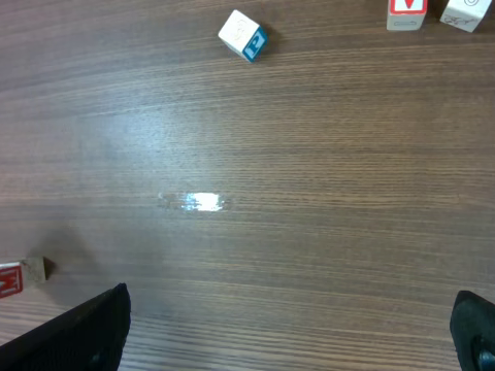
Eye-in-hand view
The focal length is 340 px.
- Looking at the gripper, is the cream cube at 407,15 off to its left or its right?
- right
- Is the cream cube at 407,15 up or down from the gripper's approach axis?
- up
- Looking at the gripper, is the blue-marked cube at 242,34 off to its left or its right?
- left
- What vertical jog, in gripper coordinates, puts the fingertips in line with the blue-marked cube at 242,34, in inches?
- up: 2.7 in
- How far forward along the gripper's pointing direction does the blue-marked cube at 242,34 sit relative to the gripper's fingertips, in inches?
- 10.7 in
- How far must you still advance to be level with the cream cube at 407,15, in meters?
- 0.251 m
